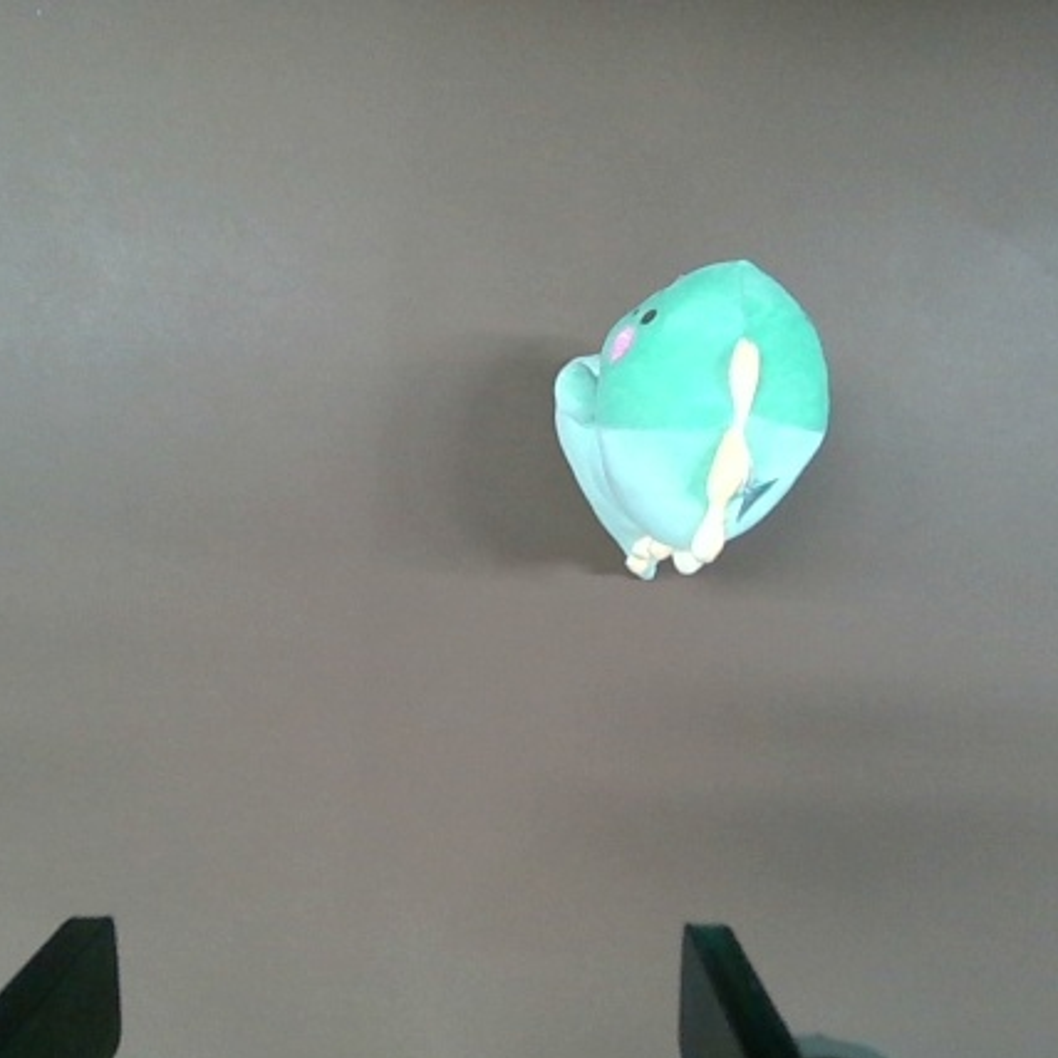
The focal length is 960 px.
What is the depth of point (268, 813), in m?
0.621
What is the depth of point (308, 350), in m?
0.573
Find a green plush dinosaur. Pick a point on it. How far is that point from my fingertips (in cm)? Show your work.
Where the fingertips would meet: at (408, 947), depth: about 16.4 cm
Green plush dinosaur: at (690, 427), depth: about 40.6 cm
Forward = object depth - fingertip depth = 40.6 - 16.4 = 24.2 cm
Right of the fingertips: about 10.3 cm
Down from the fingertips: about -13.2 cm
Total distance = sqrt(forward^2 + right^2 + down^2) = sqrt(24.2^2 + 10.3^2 + (-13.2)^2) = 29.4 cm
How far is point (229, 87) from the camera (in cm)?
55.0
